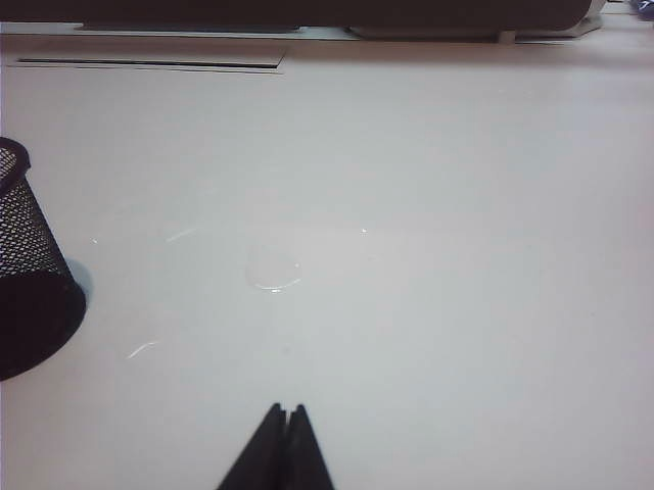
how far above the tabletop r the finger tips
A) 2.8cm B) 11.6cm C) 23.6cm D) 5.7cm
B
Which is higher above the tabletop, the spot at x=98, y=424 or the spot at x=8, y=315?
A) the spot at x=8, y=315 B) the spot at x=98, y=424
A
